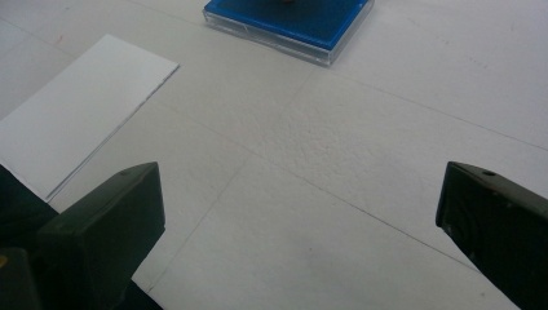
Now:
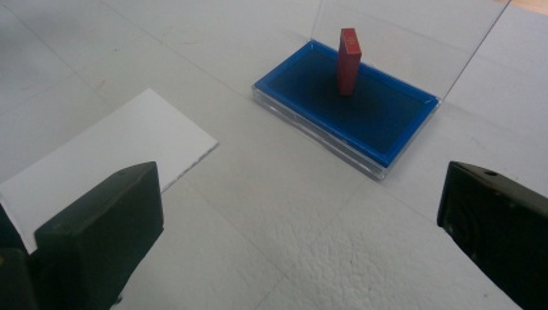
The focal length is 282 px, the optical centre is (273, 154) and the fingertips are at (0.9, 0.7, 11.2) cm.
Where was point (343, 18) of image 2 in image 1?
out of view
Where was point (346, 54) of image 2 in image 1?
out of view
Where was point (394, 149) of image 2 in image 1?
[336, 34]
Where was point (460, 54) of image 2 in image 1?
out of view
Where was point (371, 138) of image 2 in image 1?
[315, 30]
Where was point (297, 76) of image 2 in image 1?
out of view
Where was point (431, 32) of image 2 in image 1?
out of view
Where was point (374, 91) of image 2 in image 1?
out of view
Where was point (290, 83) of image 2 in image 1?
[239, 0]
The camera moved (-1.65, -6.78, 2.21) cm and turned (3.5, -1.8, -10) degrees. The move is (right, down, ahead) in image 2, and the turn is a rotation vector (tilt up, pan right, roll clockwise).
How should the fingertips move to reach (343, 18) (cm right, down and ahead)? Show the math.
Same point in image 1: out of view, so can't triangulate
Estimated depth ≈ 29.4 cm
Right of the camera = (x - centre x) · depth / focal length = (343 - 273) · 29.4 / 282 = 7.3 cm
Down from the camera = (y - centre y) · depth / focal length = (18 - 154) · 29.4 / 282 = -14.2 cm
Offset = (right, down, depth) - fingertips = (7.3, -14.2, 29.4) - (0.9, 0.7, 11.2) = (6.4, -14.9, 18.2) cm
Between the fingers? no
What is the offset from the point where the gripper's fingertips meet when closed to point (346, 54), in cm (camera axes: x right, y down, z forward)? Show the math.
Same point in image 1: out of view, so can't triangulate
Estimated depth ≈ 20.7 cm
Right of the camera = (x - centre x) · depth / focal length = (346 - 273) · 20.7 / 282 = 5.4 cm
Down from the camera = (y - centre y) · depth / focal length = (54 - 154) · 20.7 / 282 = -7.3 cm
Offset = (right, down, depth) - fingertips = (5.4, -7.3, 20.7) - (0.9, 0.7, 11.2) = (4.5, -8.0, 9.5) cm
Between the fingers? no
